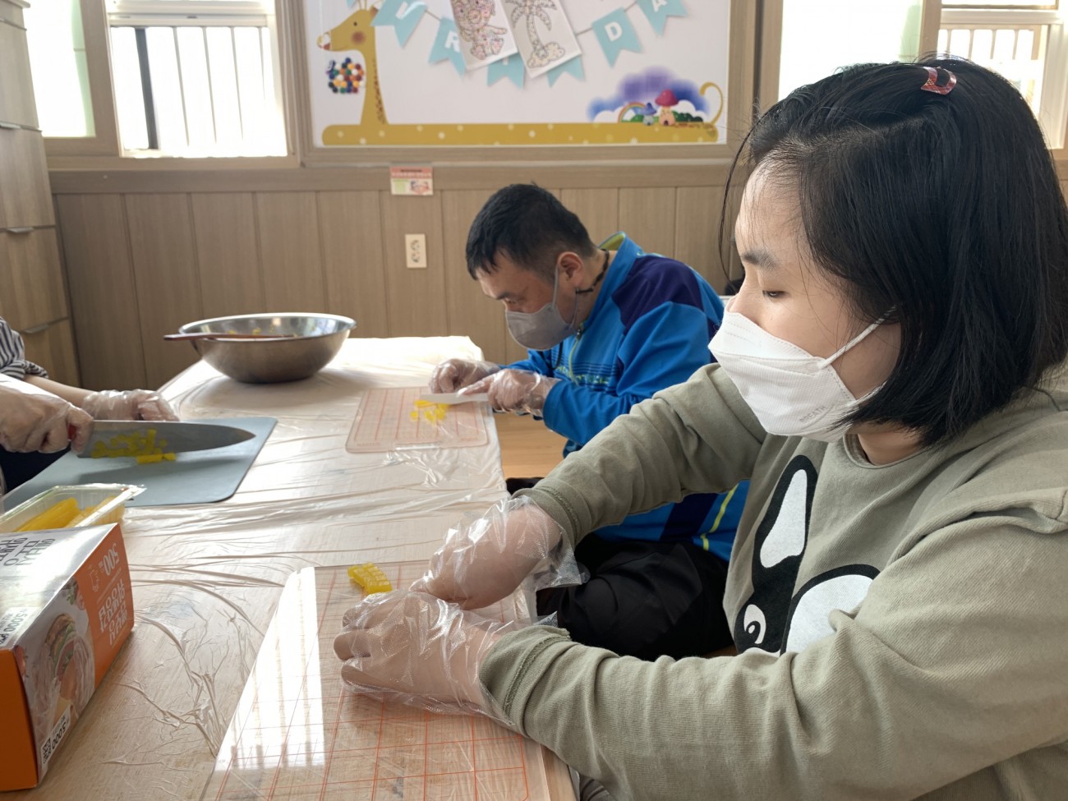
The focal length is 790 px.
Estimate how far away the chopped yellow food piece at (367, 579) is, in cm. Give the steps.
Edge pixels: (350, 580), (389, 580)
Physical size: about 3.6 cm
Apparent size = 389 - 350 = 39 px
Distance from the camera = focal length * physical size / apparent size = 790 * 3.6 / 39 = 72.9 cm
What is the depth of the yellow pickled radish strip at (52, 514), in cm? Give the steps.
Edge pixels: (19, 531), (75, 499)
Physical size: about 6.3 cm
Apparent size = sqrt((75 - 19)^2 + (531 - 499)^2) = 64 px
Distance from the camera = focal length * physical size / apparent size = 790 * 6.3 / 64 = 77.8 cm
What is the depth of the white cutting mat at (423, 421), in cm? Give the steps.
Edge pixels: (352, 423), (489, 415)
Physical size: about 22.0 cm
Apparent size = sqrt((489 - 352)^2 + (423 - 415)^2) = 137 px
Distance from the camera = focal length * physical size / apparent size = 790 * 22.0 / 137 = 126.9 cm
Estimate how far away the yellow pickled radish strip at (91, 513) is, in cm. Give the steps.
Edge pixels: (68, 523), (123, 515)
Physical size: about 5.6 cm
Apparent size = sqrt((123 - 68)^2 + (523 - 515)^2) = 56 px
Distance from the camera = focal length * physical size / apparent size = 790 * 5.6 / 56 = 79.0 cm
